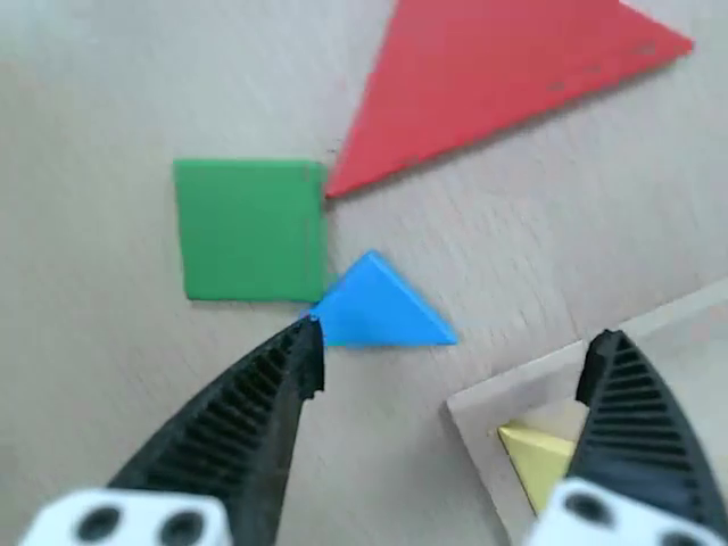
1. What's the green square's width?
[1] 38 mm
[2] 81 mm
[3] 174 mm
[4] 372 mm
1
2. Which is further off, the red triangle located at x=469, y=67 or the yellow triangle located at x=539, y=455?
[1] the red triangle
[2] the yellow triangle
2
